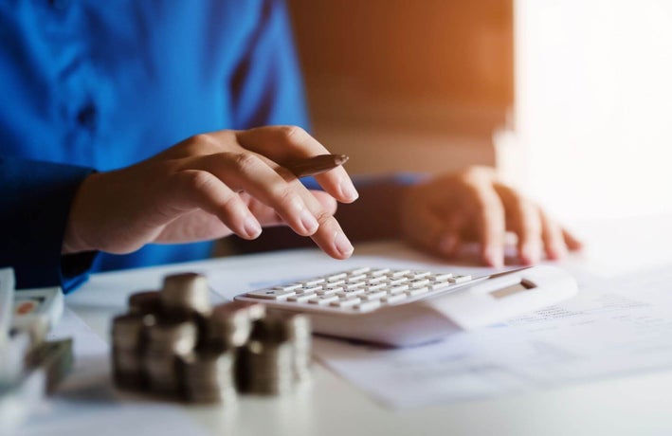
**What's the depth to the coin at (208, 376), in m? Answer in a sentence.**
In camera coordinates, the coin at (208, 376) has a depth of 0.456 metres.

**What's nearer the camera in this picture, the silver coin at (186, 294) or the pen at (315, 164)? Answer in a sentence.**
In the depth comparison of the silver coin at (186, 294) and the pen at (315, 164), the closer one is the silver coin.

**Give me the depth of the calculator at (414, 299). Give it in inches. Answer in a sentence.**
From the lens, the calculator at (414, 299) is about 21.6 inches away.

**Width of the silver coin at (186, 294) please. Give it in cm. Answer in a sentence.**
The span of the silver coin at (186, 294) from edge to edge is 2.2 centimetres.

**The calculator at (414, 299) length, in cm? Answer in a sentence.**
The true length of the calculator at (414, 299), not its pixel size, is 18.0 centimetres.

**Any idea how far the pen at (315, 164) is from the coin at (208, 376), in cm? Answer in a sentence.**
The segment joining the pen at (315, 164) and the coin at (208, 376) has a length of 19.1 centimetres.

